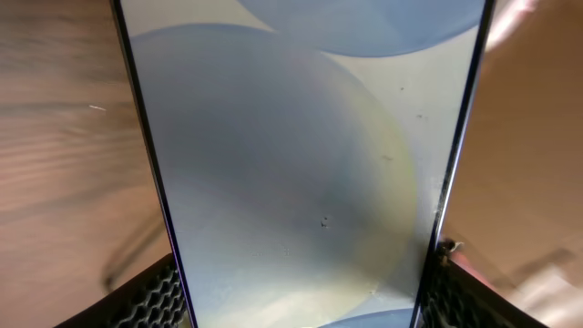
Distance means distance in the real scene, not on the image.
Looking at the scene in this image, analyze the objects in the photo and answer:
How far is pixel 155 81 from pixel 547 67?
2.853 feet

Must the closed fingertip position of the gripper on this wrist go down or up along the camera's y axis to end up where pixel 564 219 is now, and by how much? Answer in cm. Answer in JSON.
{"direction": "down", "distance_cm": 9.9}

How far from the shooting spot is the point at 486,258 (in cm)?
85.5

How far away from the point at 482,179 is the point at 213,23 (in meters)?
0.917

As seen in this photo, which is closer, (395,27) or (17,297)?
(395,27)

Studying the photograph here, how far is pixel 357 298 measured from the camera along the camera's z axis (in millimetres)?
90

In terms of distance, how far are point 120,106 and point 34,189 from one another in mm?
57

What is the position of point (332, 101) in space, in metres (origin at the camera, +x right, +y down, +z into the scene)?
(0.010, -0.015, 0.069)

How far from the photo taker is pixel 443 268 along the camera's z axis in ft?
0.274

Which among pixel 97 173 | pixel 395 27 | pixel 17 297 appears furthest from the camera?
pixel 17 297

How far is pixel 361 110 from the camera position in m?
0.070

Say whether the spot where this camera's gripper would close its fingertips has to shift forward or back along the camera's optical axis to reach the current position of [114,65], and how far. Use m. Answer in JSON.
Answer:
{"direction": "forward", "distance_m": 0.020}

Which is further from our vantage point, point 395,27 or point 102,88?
point 102,88

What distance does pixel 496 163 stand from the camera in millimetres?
773

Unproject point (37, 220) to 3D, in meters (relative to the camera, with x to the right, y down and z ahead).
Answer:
(-0.132, 0.029, 0.152)

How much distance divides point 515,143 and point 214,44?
0.882 metres

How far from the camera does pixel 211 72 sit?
2.60 inches

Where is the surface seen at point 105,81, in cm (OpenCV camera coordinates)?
(-7.5, -3.3, 11.8)

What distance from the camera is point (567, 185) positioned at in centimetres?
69.4

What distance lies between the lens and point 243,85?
0.067 metres

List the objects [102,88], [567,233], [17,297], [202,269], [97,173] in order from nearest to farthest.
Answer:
1. [202,269]
2. [102,88]
3. [97,173]
4. [17,297]
5. [567,233]

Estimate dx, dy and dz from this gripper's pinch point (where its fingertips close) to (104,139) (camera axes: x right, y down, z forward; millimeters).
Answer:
(-89, -45, 45)

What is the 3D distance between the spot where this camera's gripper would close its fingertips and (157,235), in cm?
20.1

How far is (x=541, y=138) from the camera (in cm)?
69.9

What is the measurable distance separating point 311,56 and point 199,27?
0.024m

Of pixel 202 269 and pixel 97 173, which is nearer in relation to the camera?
pixel 202 269
